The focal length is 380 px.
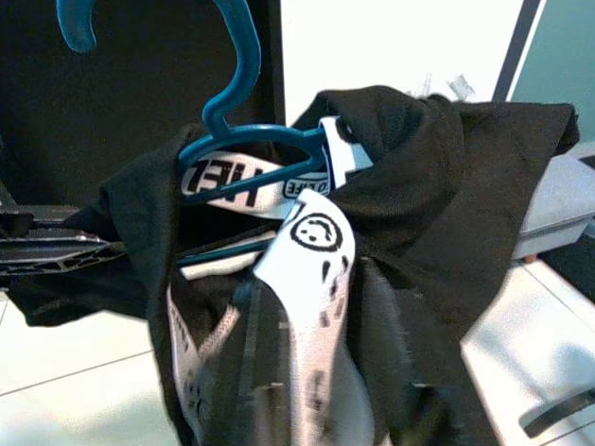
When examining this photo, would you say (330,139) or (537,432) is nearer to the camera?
(330,139)

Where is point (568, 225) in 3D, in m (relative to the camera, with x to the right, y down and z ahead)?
(0.712, 0.006, 1.001)

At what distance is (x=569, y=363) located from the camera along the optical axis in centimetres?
97.3

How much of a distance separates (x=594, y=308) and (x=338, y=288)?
1311 millimetres

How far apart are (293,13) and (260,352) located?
3.352ft

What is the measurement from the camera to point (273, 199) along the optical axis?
0.190 meters

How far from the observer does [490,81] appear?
121.5 centimetres

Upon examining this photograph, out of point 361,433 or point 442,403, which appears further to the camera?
point 361,433

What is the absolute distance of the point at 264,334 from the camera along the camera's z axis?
0.073 meters

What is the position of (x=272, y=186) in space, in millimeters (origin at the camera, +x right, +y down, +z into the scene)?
(-12, -18, 189)

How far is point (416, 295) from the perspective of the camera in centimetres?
8.7

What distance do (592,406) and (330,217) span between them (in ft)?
3.756

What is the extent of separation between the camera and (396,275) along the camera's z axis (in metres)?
0.090

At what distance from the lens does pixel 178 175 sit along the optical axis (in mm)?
170

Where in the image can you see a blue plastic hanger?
[233, 100]

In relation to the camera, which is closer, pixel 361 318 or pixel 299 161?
pixel 361 318

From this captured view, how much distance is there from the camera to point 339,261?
0.304 ft

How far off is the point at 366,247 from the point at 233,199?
0.097m
